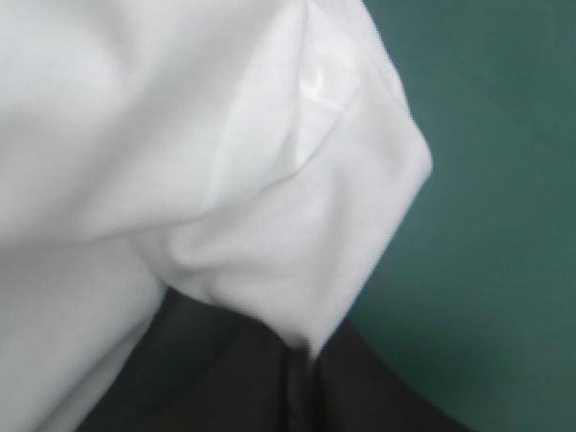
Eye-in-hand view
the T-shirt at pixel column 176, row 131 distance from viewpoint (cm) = 10
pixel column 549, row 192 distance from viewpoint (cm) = 14
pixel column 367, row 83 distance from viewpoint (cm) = 12
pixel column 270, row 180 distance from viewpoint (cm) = 11
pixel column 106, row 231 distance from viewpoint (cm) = 10
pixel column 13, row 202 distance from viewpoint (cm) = 10
